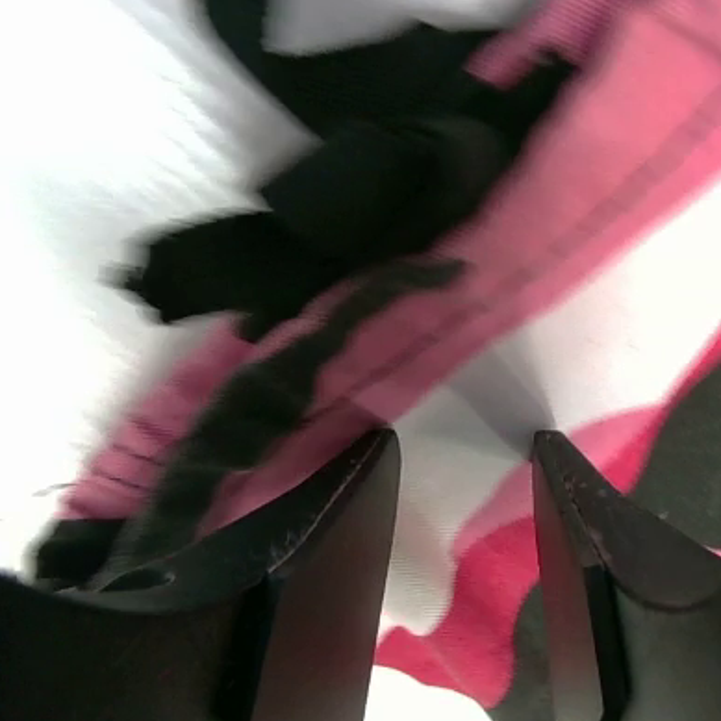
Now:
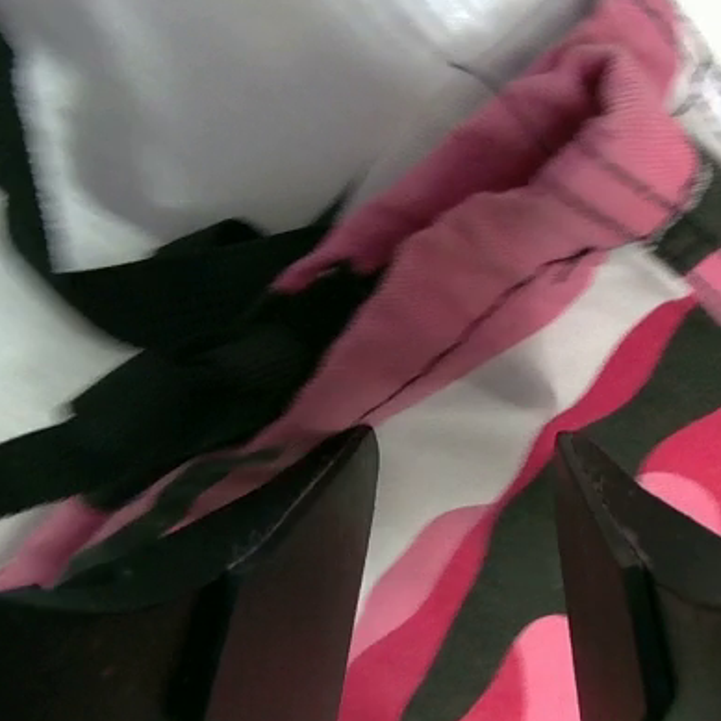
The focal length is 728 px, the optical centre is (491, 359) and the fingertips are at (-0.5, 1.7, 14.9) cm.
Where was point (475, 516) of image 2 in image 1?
[639, 421]
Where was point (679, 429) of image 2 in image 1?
out of view
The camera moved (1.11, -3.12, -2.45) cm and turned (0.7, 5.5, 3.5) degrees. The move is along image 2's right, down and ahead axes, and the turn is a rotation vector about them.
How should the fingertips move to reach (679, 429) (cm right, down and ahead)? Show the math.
In image 1: out of view, so can't triangulate
Depth: about 16.9 cm
Right of the camera = (x - centre x) * depth / focal length = (679 - 491) * 16.9 / 728 = 4.4 cm
Down from the camera = (y - centre y) * depth / focal length = (429 - 359) * 16.9 / 728 = 1.6 cm
From the fingertips = (right, down, depth) - fingertips = (4.4, 1.6, 16.9) - (-0.5, 1.7, 14.9) = (4.9, -0.1, 2.0) cm
Would the fingertips close on that exact spot? maybe
